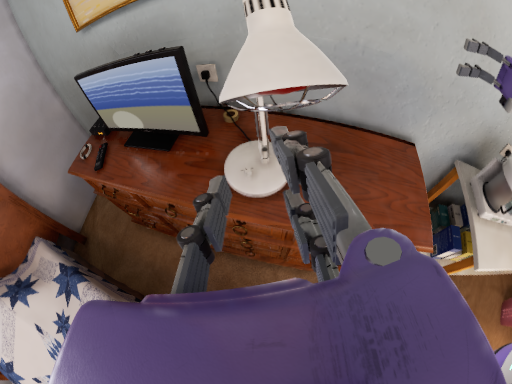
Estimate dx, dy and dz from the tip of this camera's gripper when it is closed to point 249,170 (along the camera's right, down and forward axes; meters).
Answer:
(-0.018, -0.062, 0.443)

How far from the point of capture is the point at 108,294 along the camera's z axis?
67.5 centimetres

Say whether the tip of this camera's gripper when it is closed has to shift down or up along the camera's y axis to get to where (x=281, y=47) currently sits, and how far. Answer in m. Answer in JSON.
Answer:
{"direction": "up", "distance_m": 0.159}

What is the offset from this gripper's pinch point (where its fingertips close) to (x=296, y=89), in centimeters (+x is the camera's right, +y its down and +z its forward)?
(5.5, -13.4, 9.2)

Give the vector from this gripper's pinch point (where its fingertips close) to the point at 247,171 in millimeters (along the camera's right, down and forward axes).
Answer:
(-23, -59, 441)

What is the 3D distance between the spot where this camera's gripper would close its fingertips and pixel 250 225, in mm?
570

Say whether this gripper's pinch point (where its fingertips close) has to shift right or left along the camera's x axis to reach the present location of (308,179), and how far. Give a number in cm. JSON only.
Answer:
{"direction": "right", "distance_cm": 2.1}

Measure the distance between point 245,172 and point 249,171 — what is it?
12mm

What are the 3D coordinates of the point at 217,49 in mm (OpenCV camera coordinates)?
(-142, -524, 610)

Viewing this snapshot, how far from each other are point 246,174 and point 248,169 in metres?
0.016

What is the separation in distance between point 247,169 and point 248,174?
1.5 centimetres

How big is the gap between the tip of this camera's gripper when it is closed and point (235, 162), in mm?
496

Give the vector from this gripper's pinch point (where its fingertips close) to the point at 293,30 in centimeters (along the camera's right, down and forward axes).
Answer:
(4.9, -20.3, 4.9)

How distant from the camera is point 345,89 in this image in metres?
0.633

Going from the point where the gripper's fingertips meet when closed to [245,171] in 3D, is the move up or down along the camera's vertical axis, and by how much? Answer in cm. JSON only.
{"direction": "up", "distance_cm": 5.9}

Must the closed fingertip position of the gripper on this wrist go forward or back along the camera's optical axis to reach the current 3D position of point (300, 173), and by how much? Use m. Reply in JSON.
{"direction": "back", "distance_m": 0.061}

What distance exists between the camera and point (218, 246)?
112 mm

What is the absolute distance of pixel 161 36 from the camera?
0.570m

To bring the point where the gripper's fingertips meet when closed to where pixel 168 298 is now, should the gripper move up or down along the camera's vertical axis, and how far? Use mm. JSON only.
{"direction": "down", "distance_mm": 27}

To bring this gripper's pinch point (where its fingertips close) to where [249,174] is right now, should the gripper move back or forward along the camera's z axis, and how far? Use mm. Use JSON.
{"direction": "forward", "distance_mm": 447}
